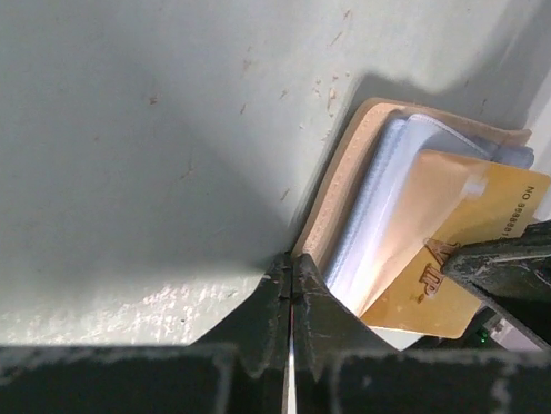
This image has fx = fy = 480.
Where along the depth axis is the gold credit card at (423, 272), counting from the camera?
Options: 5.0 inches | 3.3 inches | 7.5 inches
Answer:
7.5 inches
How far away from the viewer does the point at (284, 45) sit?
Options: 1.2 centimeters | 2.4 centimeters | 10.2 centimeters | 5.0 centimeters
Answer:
10.2 centimeters
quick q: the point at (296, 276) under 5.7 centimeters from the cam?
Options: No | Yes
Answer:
No
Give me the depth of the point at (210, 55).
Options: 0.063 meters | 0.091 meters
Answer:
0.091 meters
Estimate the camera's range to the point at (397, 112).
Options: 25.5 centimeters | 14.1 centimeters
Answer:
14.1 centimeters
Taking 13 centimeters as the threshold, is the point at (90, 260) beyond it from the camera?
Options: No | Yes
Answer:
No
